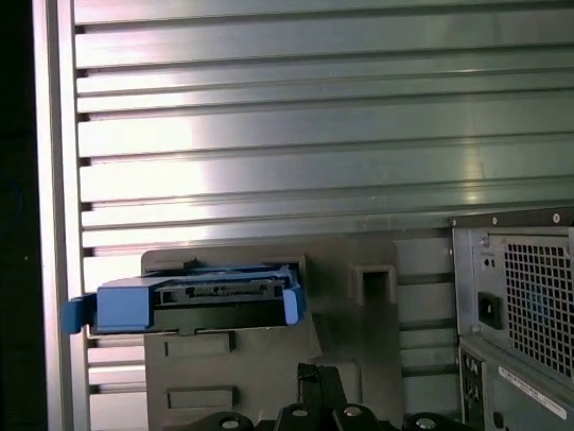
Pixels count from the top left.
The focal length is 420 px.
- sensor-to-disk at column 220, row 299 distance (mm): 211
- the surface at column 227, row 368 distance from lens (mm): 354
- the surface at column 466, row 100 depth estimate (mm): 368
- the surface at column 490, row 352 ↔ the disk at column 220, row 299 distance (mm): 212
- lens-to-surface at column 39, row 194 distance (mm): 370
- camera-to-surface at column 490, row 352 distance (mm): 302
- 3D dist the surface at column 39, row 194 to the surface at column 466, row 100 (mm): 386
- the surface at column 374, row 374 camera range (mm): 355
